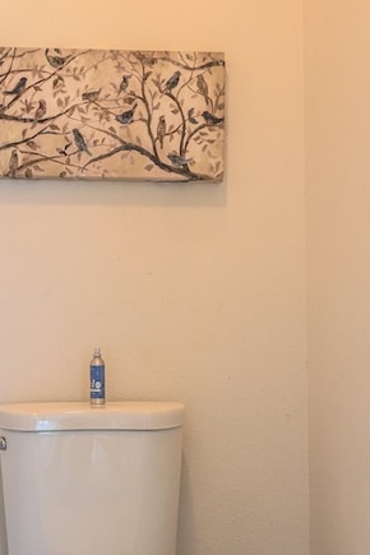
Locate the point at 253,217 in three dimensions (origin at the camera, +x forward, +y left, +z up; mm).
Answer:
(1945, -165, 140)

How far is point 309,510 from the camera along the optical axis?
1869 millimetres

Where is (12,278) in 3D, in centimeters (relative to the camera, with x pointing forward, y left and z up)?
(186, 41, -1)

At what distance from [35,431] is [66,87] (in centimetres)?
81

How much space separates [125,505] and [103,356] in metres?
0.39

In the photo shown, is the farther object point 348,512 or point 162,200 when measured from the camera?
point 162,200

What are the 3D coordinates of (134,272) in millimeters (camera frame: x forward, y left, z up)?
(1898, 122, 9)

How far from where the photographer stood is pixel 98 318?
6.17 ft

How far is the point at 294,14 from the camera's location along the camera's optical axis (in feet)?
6.59

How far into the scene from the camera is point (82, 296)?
74.1 inches

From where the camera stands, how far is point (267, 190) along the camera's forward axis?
196 cm

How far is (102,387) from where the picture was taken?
5.74ft

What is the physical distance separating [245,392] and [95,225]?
545 millimetres

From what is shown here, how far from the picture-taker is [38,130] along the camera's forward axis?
1.86 metres

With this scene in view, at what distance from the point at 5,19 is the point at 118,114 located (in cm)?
35

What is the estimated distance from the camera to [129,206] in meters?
1.91

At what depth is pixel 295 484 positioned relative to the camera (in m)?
1.88

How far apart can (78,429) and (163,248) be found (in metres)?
0.52

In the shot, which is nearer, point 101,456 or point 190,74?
point 101,456

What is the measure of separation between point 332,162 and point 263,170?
247 mm
